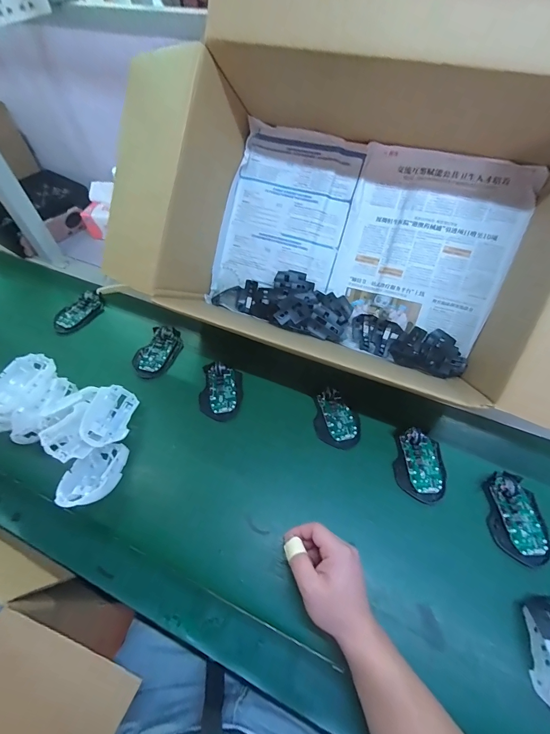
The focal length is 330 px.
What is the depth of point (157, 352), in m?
0.633
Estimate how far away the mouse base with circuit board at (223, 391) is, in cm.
58.6
